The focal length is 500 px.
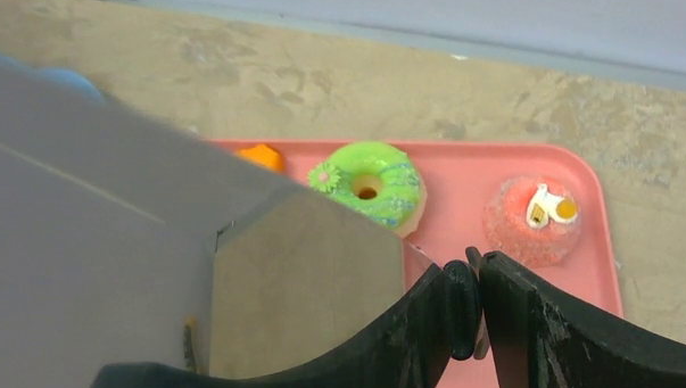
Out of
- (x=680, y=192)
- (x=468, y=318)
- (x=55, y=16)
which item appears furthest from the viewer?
(x=55, y=16)

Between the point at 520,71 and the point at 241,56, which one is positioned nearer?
the point at 520,71

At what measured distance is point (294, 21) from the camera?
423 mm

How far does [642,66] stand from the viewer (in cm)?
36.1

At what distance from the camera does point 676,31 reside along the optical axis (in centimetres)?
34.0

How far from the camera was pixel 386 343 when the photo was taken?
0.324ft

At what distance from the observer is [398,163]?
0.960 ft

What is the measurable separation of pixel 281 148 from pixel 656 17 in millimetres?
278

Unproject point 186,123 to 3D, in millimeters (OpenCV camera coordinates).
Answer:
(-113, -51, 368)

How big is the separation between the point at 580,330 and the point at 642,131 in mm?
299

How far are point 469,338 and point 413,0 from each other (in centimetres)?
32.3

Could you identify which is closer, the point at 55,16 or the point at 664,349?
the point at 664,349

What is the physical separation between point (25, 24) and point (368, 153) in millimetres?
338

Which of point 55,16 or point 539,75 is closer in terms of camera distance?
point 539,75

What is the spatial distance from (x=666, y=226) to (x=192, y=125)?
1.062 ft

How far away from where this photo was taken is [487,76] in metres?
0.360

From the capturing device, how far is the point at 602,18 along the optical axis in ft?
1.150

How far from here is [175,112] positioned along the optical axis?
374mm

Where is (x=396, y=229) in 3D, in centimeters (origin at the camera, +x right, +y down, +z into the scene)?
(3.1, 2.0, 28.0)

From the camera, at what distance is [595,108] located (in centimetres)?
33.7

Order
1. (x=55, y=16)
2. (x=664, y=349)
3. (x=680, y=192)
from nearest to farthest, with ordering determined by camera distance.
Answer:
(x=664, y=349) < (x=680, y=192) < (x=55, y=16)

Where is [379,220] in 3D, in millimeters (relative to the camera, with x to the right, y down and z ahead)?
(21, 15, 277)

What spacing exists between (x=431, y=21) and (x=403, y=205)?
192 mm
